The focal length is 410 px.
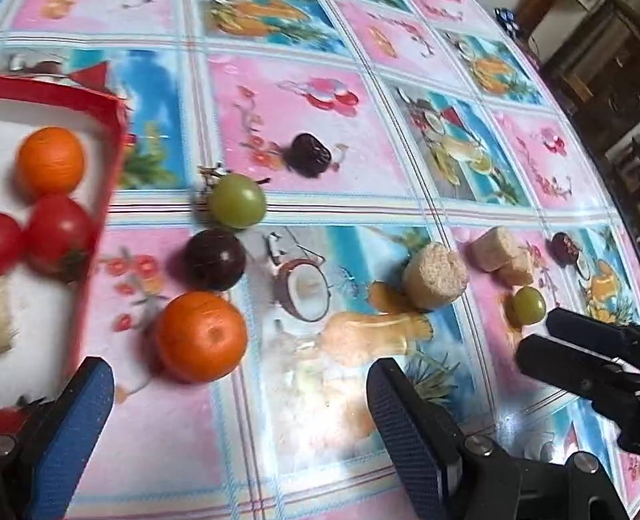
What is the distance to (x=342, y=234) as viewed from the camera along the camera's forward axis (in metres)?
0.227

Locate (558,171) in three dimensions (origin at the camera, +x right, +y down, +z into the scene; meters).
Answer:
(0.266, -0.092, 0.385)

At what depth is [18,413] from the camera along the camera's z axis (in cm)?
10.1

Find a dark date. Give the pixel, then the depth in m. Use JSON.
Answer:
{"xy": [307, 153], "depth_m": 0.227}

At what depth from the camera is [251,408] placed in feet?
0.541

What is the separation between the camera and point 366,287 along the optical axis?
217 millimetres

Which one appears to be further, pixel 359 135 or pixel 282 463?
pixel 359 135

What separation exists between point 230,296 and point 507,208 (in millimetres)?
246

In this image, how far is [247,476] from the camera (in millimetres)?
151

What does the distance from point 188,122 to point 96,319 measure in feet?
0.417

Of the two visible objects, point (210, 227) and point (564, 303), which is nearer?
point (210, 227)

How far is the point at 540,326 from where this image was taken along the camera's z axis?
0.270 metres

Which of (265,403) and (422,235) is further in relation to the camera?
(422,235)

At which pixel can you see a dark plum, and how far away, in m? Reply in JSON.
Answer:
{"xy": [216, 258], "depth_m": 0.166}

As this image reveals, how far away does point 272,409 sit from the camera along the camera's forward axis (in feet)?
0.553

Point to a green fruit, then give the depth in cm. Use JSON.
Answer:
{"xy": [237, 201], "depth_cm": 18.4}

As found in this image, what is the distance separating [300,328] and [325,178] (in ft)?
0.313

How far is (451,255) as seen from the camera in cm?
21.8

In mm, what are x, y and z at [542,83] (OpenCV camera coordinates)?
(325, -240, 476)

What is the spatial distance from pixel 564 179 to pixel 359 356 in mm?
339

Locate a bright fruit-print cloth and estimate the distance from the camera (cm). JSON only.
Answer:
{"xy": [311, 85], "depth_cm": 27.9}
